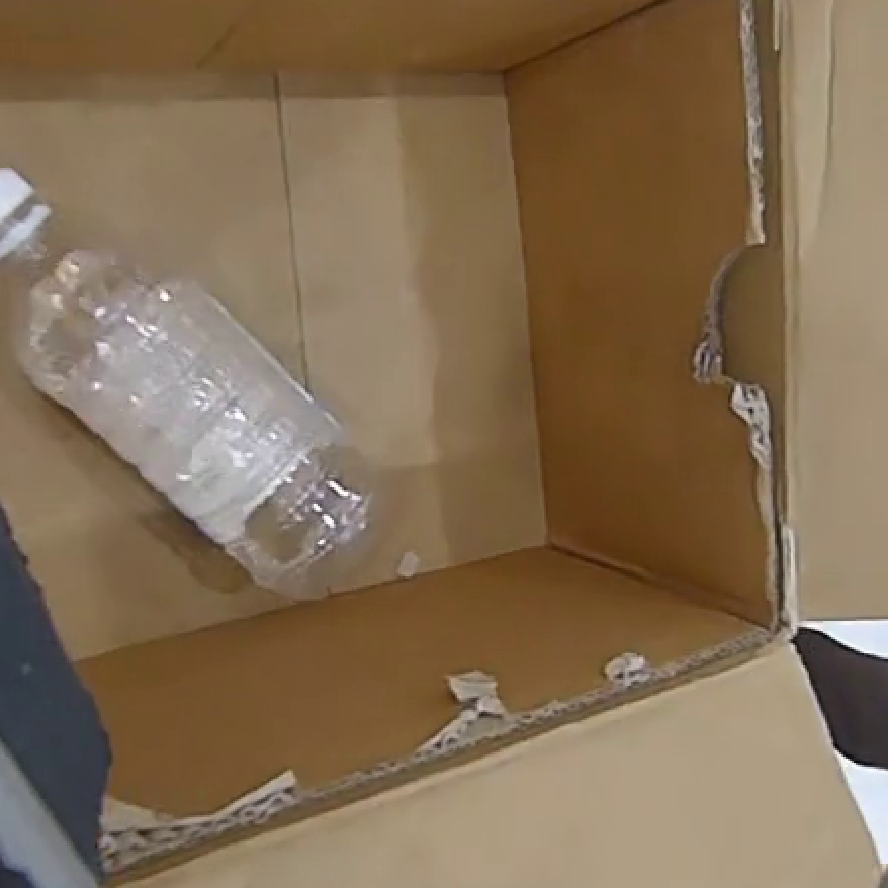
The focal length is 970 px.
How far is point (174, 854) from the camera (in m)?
0.25
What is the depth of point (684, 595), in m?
0.39
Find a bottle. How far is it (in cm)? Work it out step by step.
Location: (168, 407)
Endpoints: (102, 440), (221, 305)
Apparent size = √((221 - 102)² + (440 - 305)²) = 180 px
Real size ≈ 7.0 cm
Distance from the camera = focal length × real size / apparent size = 970 × 7.0 / 180 = 37.7 cm
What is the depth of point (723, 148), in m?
0.34
